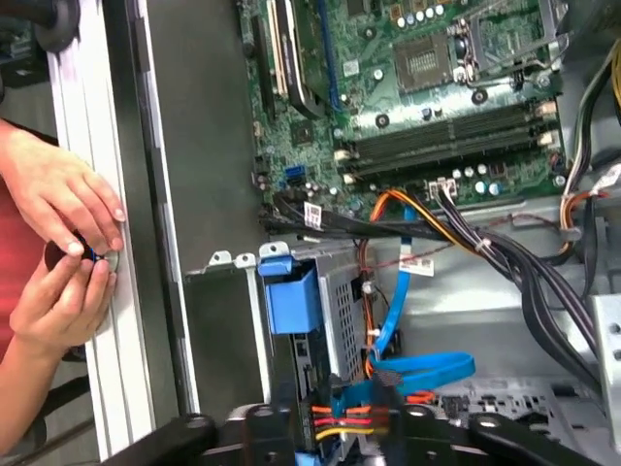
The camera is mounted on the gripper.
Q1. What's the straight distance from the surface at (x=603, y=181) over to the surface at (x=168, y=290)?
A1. 24.8 centimeters

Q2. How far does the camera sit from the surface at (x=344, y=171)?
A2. 31.6 centimeters

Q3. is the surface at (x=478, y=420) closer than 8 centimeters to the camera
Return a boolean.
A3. false

